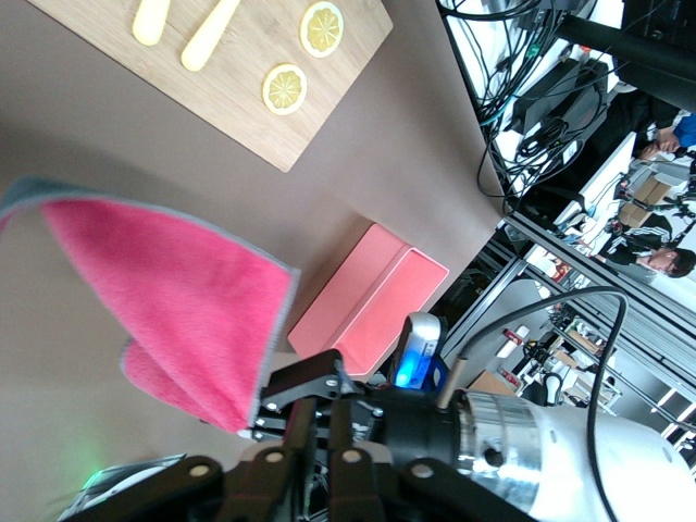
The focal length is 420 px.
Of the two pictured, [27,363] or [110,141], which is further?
[27,363]

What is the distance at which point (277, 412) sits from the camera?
0.337 meters

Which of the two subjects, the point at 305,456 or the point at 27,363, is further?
the point at 27,363

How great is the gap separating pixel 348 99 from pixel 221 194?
23.0 centimetres

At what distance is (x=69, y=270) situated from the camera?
1.588 feet

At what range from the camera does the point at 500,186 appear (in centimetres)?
121.1

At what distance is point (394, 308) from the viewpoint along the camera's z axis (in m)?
1.087

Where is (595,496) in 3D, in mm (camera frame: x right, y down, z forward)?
(170, 161, 291)

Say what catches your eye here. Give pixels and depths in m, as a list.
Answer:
- pink cloth [164,282]: 0.356 m

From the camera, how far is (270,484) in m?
0.102

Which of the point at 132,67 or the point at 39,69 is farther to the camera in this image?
the point at 132,67

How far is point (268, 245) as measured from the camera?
2.257 ft

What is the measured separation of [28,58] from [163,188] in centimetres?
17.8

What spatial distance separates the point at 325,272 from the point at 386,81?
37.9 cm

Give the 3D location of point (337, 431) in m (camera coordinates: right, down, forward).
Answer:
(-0.004, 0.053, 0.136)

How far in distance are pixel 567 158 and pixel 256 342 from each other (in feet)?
4.252

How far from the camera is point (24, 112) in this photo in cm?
36.9

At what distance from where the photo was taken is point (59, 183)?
1.380ft
